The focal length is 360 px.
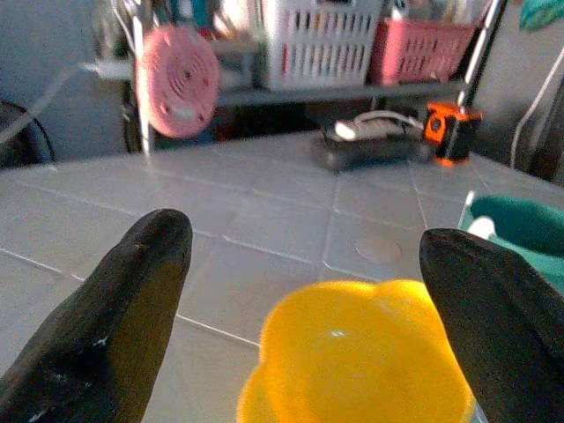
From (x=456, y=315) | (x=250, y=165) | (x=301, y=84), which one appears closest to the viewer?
(x=456, y=315)

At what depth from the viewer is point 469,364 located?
0.254 feet

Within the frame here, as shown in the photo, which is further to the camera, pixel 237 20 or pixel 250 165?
pixel 237 20

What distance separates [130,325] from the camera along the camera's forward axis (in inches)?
2.46

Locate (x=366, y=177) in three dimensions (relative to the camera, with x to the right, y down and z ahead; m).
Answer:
(0.120, -0.047, 0.523)

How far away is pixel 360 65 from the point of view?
68.7 cm

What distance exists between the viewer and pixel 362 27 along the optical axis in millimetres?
647

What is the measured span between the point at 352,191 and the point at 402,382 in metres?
0.30

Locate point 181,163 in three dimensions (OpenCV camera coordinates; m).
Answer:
(-0.153, -0.070, 0.539)

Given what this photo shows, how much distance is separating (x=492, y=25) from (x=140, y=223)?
0.96 metres

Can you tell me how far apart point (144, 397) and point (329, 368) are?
175 mm

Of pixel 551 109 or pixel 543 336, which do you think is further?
pixel 551 109

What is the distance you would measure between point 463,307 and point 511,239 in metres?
0.23

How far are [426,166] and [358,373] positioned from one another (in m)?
0.44

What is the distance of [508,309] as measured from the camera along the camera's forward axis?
6.5 cm

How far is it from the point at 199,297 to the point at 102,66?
484mm

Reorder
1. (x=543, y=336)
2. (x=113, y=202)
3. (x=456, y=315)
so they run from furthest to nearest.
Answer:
1. (x=113, y=202)
2. (x=456, y=315)
3. (x=543, y=336)

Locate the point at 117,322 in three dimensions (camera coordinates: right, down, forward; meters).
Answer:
(-0.027, 0.019, 0.059)

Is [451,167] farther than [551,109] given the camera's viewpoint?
No

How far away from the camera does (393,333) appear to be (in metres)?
0.23

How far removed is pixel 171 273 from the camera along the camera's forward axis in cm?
8.3

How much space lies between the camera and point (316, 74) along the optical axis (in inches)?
25.68

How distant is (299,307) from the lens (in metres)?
0.22
